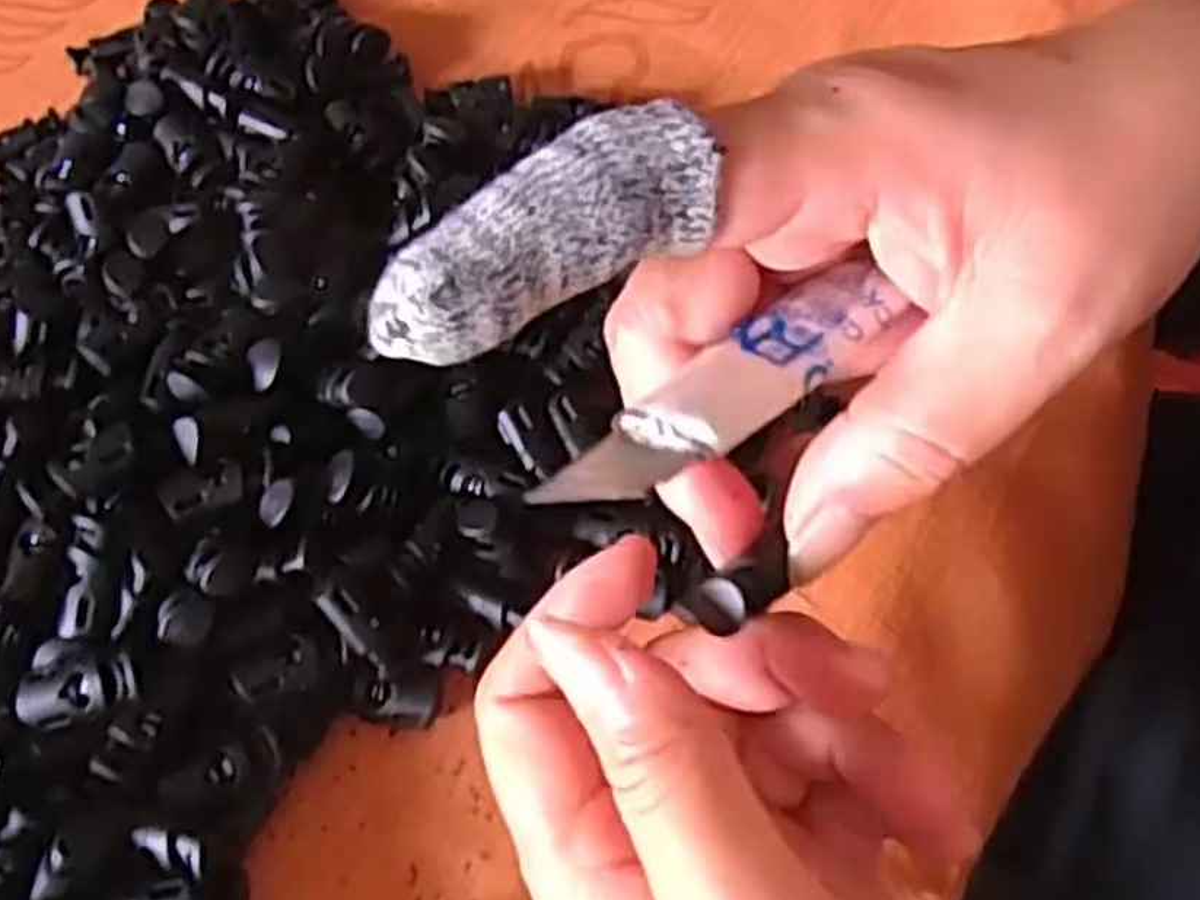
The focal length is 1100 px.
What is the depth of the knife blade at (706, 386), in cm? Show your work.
Endpoints: (537, 503), (873, 259)
Actual size ≈ 6.7 cm
Size in the image = √((873 − 537)² + (503 − 259)²) = 415 px
Depth = focal length × actual size / size in the image = 1100 × 6.7 / 415 = 17.8 cm
